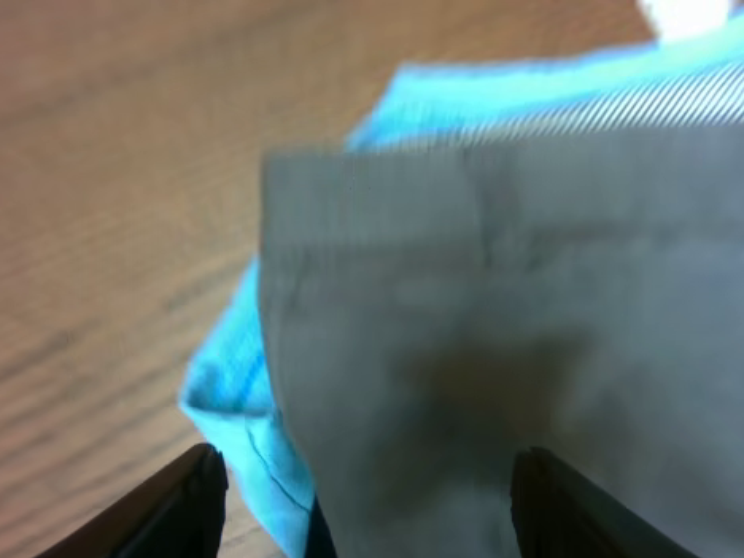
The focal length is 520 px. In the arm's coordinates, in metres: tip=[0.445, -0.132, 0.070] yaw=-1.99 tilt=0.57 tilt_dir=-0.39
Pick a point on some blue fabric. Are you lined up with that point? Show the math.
Blue fabric: at (441, 97)
Spot straight below the gripper: (372, 423)
Offset right in the picture ≈ 0.024 m
Offset up in the picture ≈ 0.114 m
Picture right, in the arm's axes = (cos(yaw), sin(yaw)) = (cos(-1.99), sin(-1.99)) = (-0.407, -0.913)
Picture up, in the arm's axes = (-sin(yaw), cos(yaw)) = (0.913, -0.407)
Move = offset right * picture right + offset up * picture up = 0.024 * (-0.407, -0.913) + 0.114 * (0.913, -0.407) = (0.094, -0.068) m
Goal = tip + move = (0.445, -0.132) + (0.094, -0.068) = (0.539, -0.200) m
Distance to move = sqrt(0.094^2 + (-0.068)^2) = 0.116 m
Lined up (within 0.02 m)? 0.116 >= 0.02, so no
